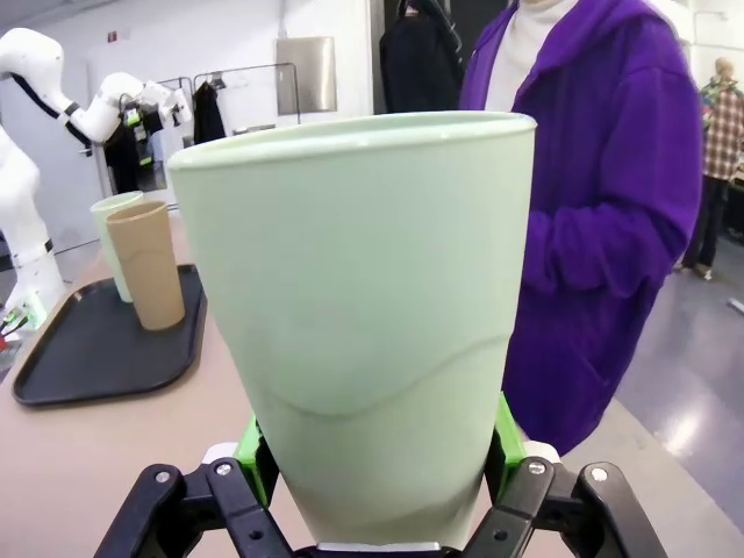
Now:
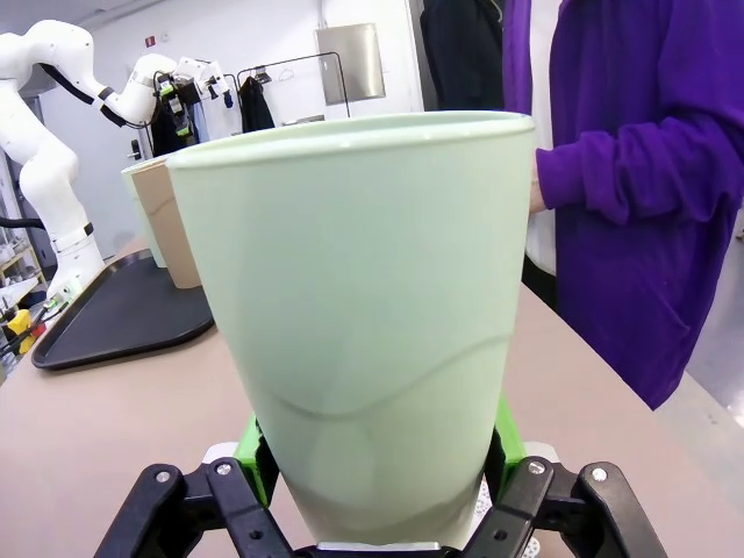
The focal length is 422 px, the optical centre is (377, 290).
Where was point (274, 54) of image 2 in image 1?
[232, 60]
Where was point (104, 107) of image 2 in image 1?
[68, 123]
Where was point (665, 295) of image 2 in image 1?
[586, 354]
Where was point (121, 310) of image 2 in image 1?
[92, 347]
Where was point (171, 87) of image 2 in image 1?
[137, 116]
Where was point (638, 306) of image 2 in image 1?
[561, 362]
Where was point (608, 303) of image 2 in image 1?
[534, 359]
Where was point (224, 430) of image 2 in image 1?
hidden
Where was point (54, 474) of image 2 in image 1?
[57, 514]
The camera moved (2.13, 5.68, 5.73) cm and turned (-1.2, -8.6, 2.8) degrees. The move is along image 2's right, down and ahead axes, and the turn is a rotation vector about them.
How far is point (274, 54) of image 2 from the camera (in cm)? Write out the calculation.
In image 1: (232, 60)
Lens distortion: too large to triangulate
Estimated depth ≈ 352.2 cm
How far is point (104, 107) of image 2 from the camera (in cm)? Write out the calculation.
In image 1: (68, 123)
Lens distortion: too large to triangulate
Estimated depth ≈ 79.8 cm
